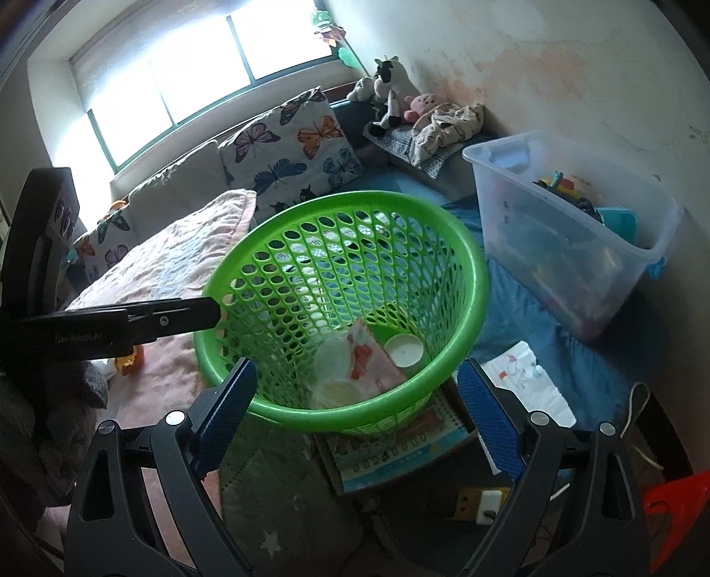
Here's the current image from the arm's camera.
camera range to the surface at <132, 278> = 40.9 centimeters.
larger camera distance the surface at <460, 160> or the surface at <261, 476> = The surface at <460, 160>.
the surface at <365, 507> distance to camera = 31.6 centimeters.
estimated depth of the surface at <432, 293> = 31.5 centimeters.
